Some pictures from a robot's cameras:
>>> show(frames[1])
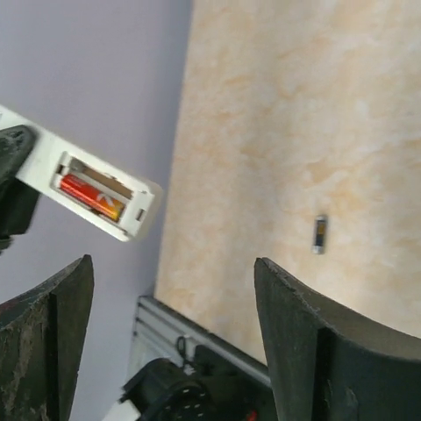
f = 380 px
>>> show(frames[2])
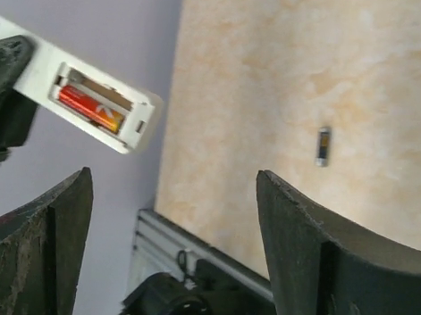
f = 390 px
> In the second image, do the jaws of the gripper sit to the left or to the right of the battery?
right
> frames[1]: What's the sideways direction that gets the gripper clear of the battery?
right
